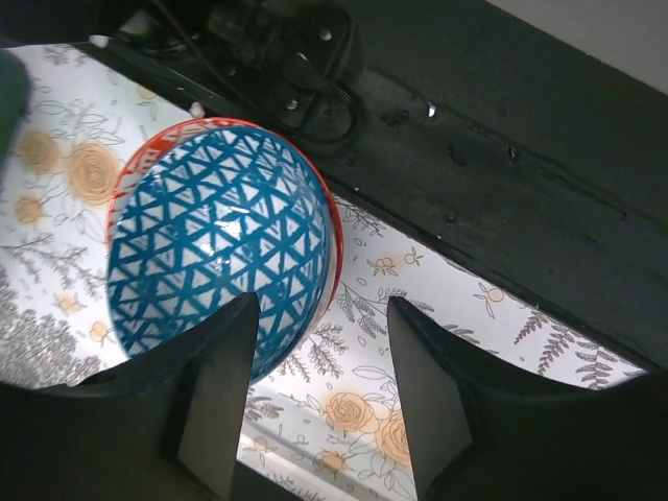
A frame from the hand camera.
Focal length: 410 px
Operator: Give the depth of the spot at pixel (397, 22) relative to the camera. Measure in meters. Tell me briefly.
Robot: Relative to the camera, the spot at pixel (397, 22) sits at a depth of 0.215 meters.
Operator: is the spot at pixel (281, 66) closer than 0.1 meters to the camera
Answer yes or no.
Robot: no
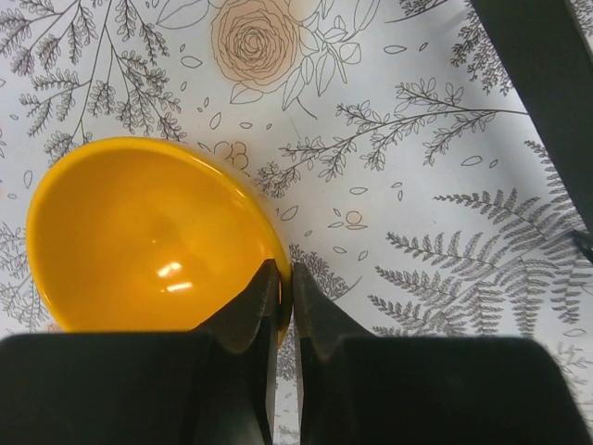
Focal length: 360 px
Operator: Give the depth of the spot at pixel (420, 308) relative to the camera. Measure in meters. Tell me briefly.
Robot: Relative to the camera, the spot at pixel (420, 308) sits at a depth of 0.194 meters.
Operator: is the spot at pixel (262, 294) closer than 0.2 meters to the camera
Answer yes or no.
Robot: yes
